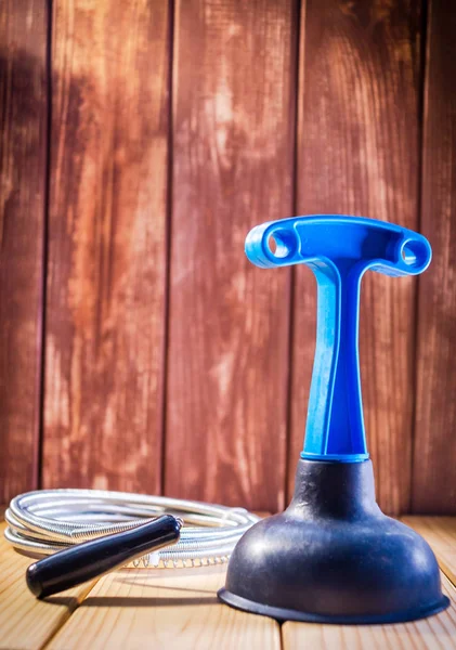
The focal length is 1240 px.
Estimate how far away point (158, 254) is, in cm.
112.4
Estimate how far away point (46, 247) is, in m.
1.13
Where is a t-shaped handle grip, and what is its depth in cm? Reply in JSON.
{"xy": [337, 310], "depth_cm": 78.4}
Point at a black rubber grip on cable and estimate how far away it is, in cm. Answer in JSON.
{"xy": [100, 556], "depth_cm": 74.8}
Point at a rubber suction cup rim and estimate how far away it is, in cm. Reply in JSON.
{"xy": [329, 620], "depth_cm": 72.8}
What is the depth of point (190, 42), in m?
1.13
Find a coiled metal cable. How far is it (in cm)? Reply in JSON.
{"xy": [124, 514], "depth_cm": 101.7}
